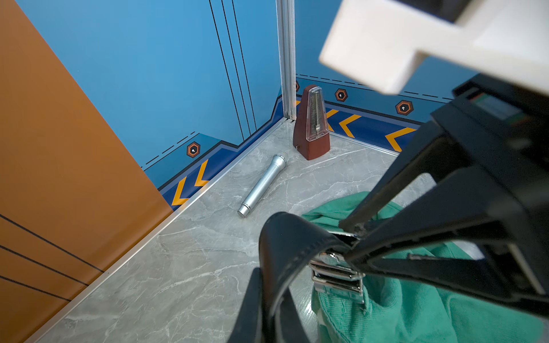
What width must the gripper clear to close on the brown metronome at (311, 137)? Round it. Roughly 10 centimetres.
For this image, determine the depth of the silver microphone at (281, 159). Round it. Roughly 59 centimetres.
distance camera the brown metronome at (311, 137)
Round it. Roughly 60 centimetres.
How long is the brown metronome at (311, 137)? Round it. Roughly 21 centimetres.
